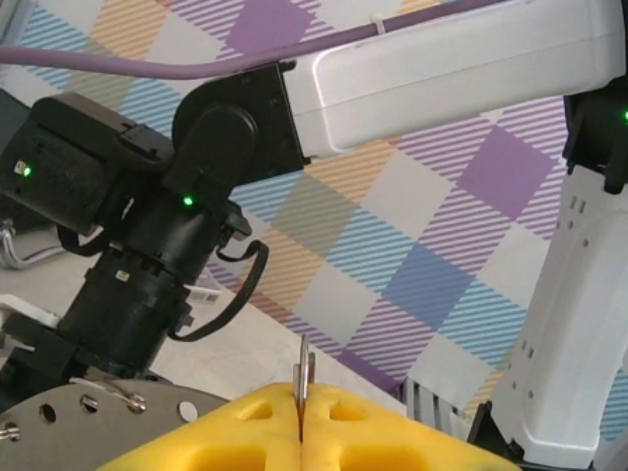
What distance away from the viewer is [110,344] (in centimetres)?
27.5

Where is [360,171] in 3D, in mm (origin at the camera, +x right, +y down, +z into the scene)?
(61, -83, 715)

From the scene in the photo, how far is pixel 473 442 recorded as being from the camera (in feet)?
1.411

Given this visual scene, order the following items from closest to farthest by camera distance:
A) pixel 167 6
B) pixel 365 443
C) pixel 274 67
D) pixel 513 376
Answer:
pixel 365 443, pixel 274 67, pixel 513 376, pixel 167 6

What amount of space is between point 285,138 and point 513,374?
248 millimetres

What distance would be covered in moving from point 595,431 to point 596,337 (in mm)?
73

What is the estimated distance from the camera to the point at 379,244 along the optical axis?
0.729 m

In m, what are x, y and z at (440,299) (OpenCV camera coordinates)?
(0.166, 0.083, 0.731)

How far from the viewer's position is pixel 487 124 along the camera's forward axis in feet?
2.226

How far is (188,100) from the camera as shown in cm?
28.3

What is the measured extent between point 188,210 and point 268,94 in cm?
7.4

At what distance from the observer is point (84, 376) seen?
27.3cm

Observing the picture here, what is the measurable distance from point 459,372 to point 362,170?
298mm

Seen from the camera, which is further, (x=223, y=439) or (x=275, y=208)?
(x=275, y=208)

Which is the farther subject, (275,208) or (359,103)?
(275,208)

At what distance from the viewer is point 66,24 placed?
739 mm

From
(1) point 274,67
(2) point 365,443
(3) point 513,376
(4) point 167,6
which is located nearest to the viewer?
(2) point 365,443

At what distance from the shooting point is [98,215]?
0.925 feet

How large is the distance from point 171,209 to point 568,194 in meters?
0.245

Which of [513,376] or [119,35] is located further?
[119,35]

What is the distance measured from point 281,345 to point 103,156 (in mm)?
402

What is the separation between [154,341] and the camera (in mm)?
292

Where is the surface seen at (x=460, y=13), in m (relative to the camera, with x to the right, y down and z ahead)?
(0.077, -0.117, 0.286)
